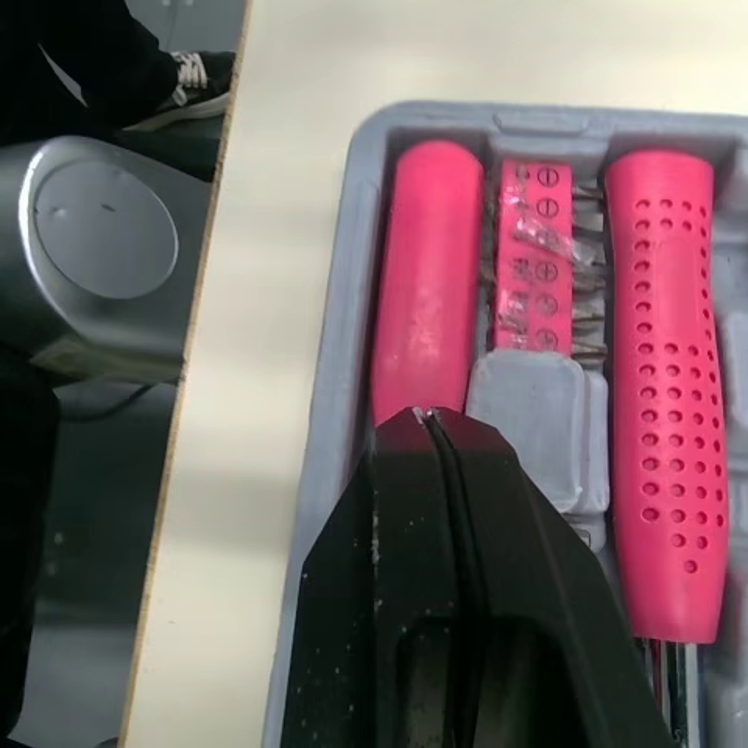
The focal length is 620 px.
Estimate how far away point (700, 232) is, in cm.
12.0
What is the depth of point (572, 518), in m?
0.115
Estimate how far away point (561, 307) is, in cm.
12.3
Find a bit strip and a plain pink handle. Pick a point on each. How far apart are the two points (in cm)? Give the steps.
Bit strip: at (530, 257), depth ≈ 12.5 cm
Plain pink handle: at (424, 265), depth ≈ 12.3 cm
Gap in the image plane ≈ 2.2 cm
Depth gap = 12.5 − 12.3 = 0.2 cm
Straight-line distance = √(gap in the image plane² + depth gap²) = √(2.2² + 0.2²) = 2.2 cm
